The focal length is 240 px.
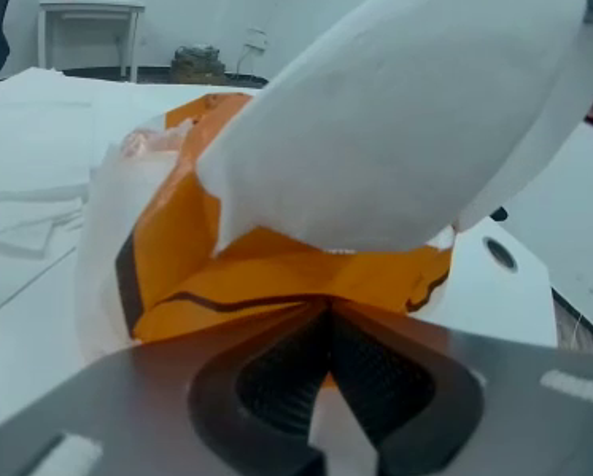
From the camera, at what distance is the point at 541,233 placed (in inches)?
53.81

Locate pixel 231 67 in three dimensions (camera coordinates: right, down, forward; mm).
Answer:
(-772, -1843, 2210)

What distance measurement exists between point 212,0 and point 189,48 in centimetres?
53.6

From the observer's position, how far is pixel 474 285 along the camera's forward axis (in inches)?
7.34

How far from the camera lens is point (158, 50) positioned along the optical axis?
1645mm

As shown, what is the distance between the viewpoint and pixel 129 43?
144.5 cm

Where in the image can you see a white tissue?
[404, 112]

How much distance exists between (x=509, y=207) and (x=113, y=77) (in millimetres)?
3507

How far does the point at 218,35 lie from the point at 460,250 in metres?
2.770

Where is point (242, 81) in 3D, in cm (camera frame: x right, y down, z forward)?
(-66.4, -175.8, 237.1)

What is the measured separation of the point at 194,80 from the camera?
5.894ft

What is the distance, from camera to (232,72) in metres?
2.270

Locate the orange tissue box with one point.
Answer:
[239, 263]

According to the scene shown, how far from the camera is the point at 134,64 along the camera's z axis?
132.4 cm

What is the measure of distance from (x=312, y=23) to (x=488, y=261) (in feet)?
8.615

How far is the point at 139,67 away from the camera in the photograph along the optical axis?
5.480 ft
